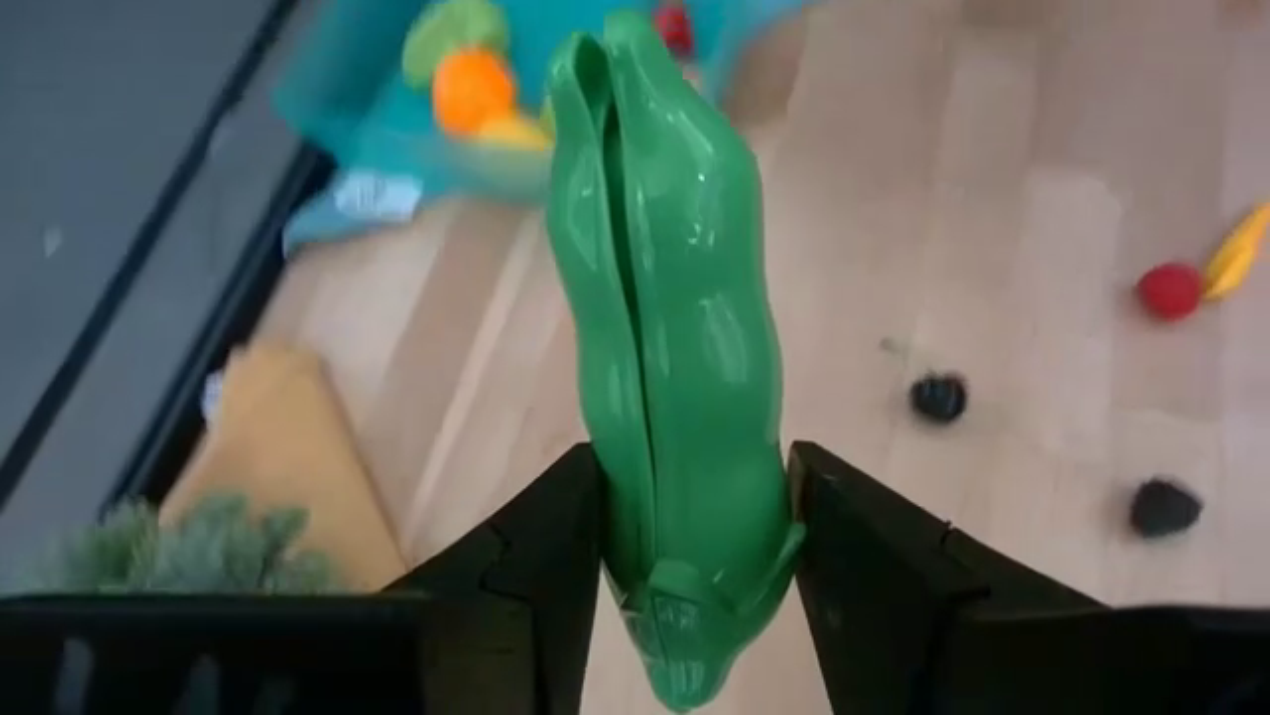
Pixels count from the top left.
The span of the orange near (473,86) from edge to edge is 50 mm.
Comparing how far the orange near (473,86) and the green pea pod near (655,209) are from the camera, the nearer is the green pea pod.
